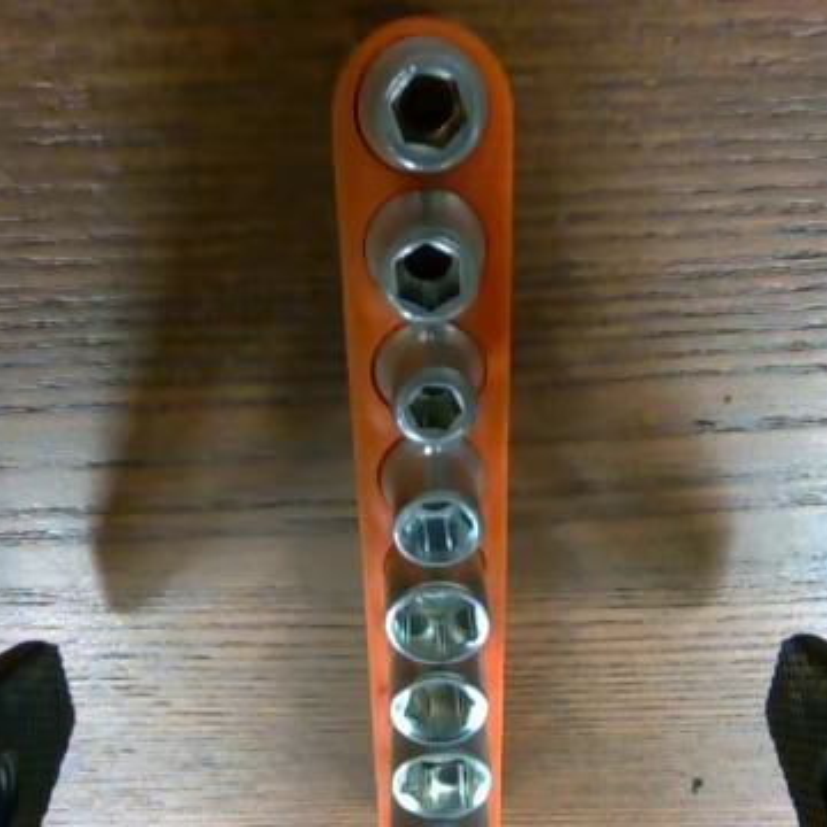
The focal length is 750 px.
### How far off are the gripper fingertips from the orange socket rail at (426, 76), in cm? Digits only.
7.1

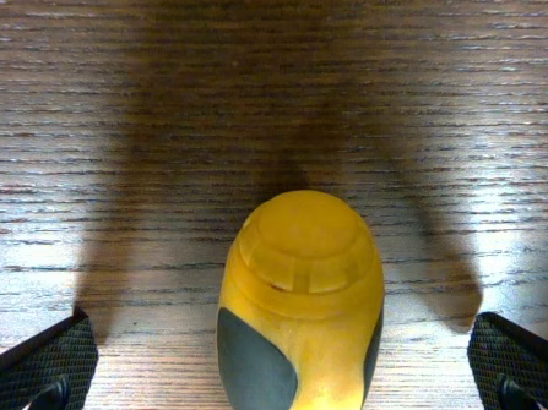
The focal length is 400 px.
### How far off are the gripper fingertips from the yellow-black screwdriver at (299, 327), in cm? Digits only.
4.1

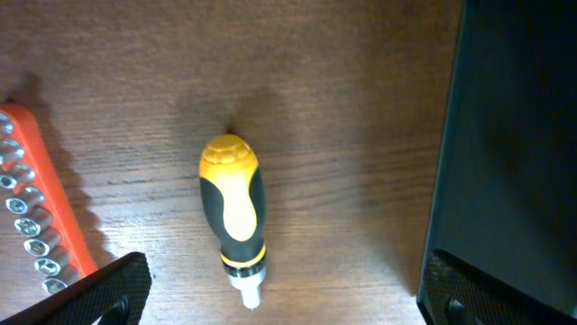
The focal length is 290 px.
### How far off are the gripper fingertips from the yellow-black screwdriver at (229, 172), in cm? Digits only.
4.8

